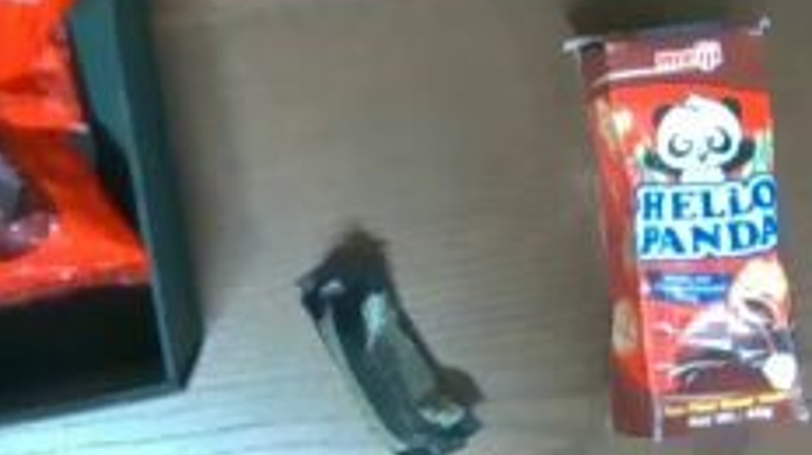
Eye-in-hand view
How wide do my fingers need to spread to hold the Hello Panda box at (x=670, y=78), in metres?

Measured across, the Hello Panda box at (x=670, y=78) comes to 0.063 m.

Depth to the Hello Panda box at (x=670, y=78), please. Measure in metres.

The camera is separated from the Hello Panda box at (x=670, y=78) by 0.397 m.

Determine the length of the Hello Panda box at (x=670, y=78). Measure in metres.

The longest measurement of the Hello Panda box at (x=670, y=78) is around 0.140 m.

